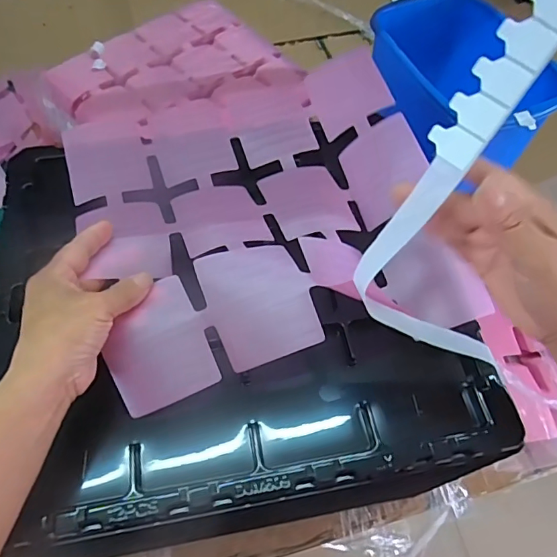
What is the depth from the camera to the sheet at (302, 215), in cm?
41.3
